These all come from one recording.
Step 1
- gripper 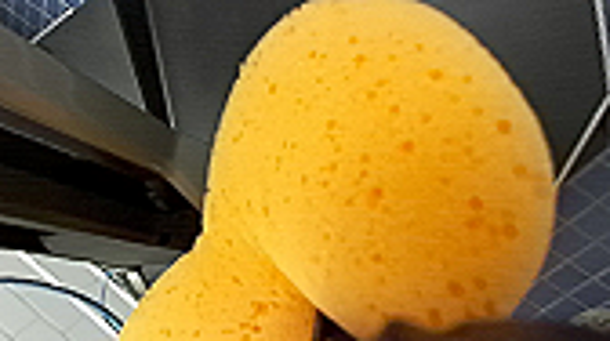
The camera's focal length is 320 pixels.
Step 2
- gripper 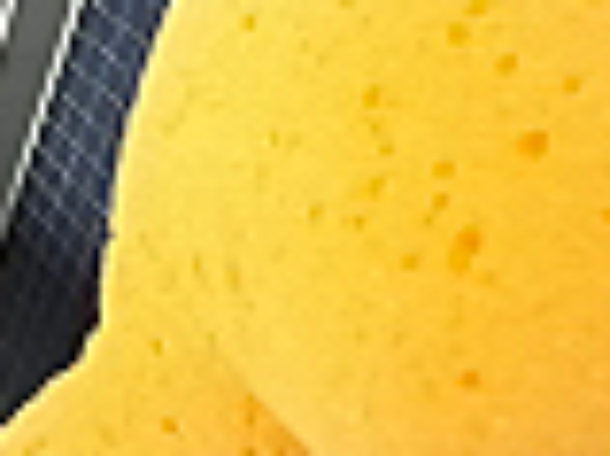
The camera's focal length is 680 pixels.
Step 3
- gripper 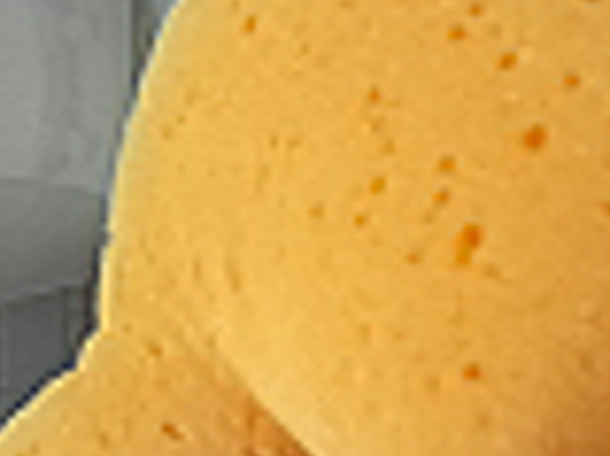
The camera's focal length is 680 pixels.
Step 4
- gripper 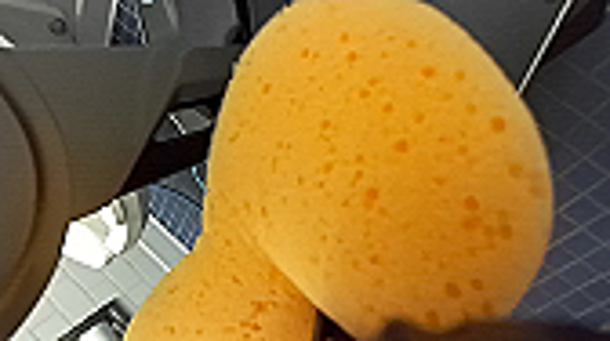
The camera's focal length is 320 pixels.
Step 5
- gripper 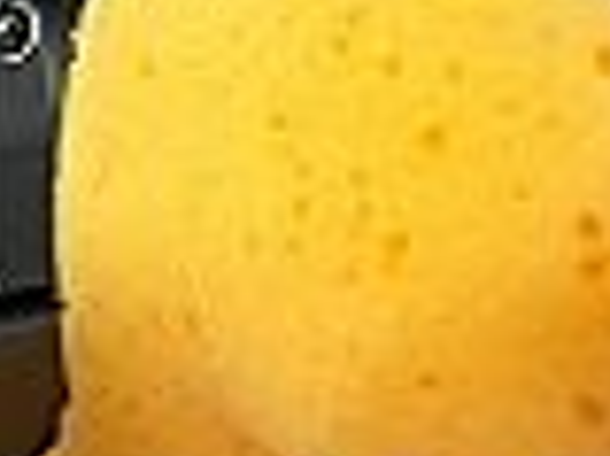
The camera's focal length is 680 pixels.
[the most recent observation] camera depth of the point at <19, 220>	58.2 cm
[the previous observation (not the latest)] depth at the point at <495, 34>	33.0 cm
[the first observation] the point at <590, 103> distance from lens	23.0 cm
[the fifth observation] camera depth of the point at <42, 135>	57.1 cm
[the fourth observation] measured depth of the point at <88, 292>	84.9 cm
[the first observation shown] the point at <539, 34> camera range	22.9 cm
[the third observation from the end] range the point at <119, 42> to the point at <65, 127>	8.1 cm
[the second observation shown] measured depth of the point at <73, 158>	108.5 cm
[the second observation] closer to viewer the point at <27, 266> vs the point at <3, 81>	the point at <3, 81>
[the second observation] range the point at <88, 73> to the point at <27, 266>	37.2 cm
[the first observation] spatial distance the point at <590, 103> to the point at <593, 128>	2.2 cm
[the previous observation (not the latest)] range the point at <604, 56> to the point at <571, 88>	5.8 cm
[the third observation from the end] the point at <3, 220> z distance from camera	52.6 cm
